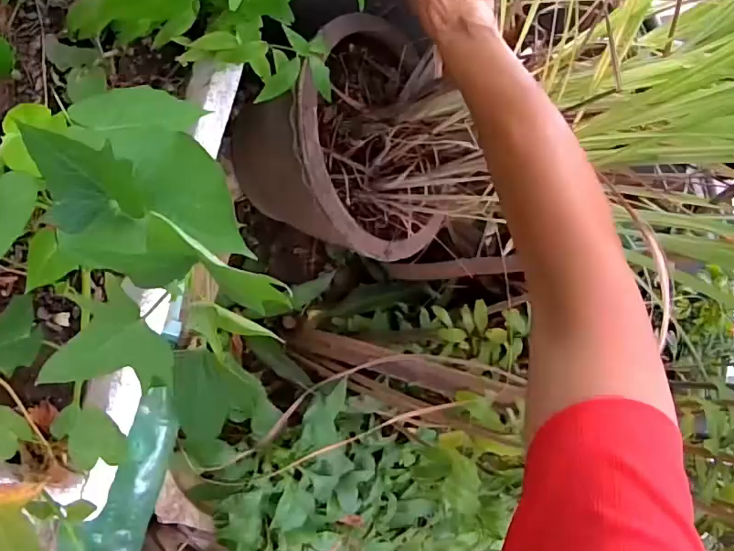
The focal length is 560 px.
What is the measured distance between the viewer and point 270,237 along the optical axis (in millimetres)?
805

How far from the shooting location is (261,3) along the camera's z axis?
1.315ft

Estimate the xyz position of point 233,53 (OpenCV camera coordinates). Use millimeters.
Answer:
(-101, -182, 427)

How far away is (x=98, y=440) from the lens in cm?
32.9

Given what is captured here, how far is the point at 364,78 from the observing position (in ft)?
2.057

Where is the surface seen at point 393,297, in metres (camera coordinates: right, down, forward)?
(0.044, 0.035, 0.914)

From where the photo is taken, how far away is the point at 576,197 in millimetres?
285

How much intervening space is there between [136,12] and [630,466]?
1.216 feet

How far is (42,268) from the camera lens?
284mm

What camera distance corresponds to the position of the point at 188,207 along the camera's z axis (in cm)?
25.0

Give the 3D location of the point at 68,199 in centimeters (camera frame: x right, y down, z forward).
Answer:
(-14.8, -3.9, 25.1)

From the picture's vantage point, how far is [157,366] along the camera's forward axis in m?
0.261

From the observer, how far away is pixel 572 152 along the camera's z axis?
0.995 feet
